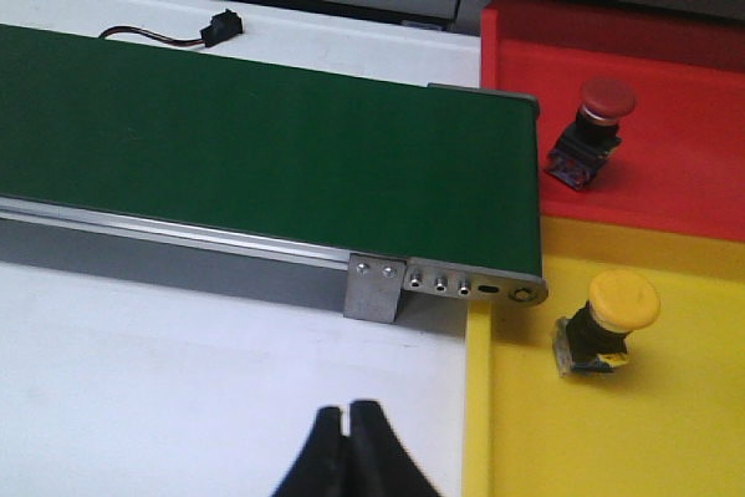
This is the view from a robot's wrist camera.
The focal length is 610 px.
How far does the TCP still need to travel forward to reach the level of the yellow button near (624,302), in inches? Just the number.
8.3
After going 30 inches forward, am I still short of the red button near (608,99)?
No
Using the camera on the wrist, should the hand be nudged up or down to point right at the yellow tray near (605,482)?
down
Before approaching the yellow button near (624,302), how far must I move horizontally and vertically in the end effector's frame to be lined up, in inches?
5.8 to the right, then 2.1 down
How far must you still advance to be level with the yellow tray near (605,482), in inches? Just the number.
7.6
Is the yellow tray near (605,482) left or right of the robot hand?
right
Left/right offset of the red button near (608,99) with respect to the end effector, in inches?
6.9 to the right
